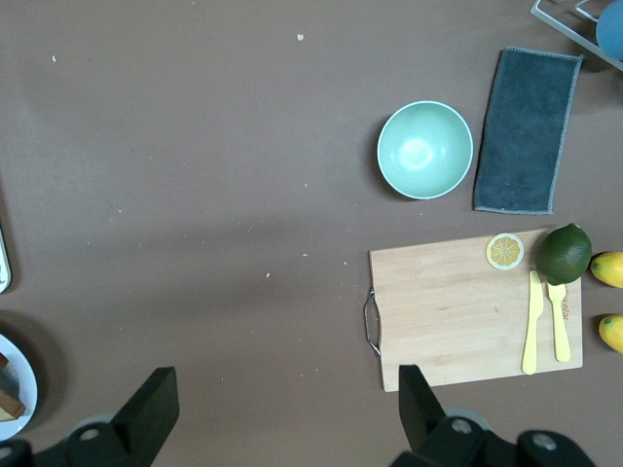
the slice at (504, 248), width
Use cm. Number only.
=> 6.0
Estimate, in the real 3D scene, the distance from the slice at (504, 248) to the plate at (16, 375). Use cm. Number only.
=> 78.9
what depth is the cutting board at (453, 311) at
Use cm. Number only.
=> 59.4
